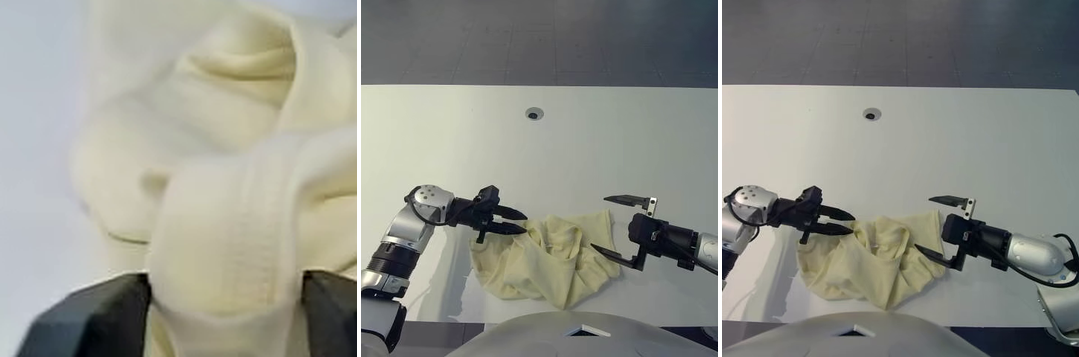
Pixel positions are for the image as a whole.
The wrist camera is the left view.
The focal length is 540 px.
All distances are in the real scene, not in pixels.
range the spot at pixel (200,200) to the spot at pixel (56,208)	64 millimeters.
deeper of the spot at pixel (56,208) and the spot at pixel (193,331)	The spot at pixel (56,208).
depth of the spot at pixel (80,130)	181 millimeters.
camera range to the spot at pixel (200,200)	103 millimeters.
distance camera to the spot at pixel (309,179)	105 millimeters.
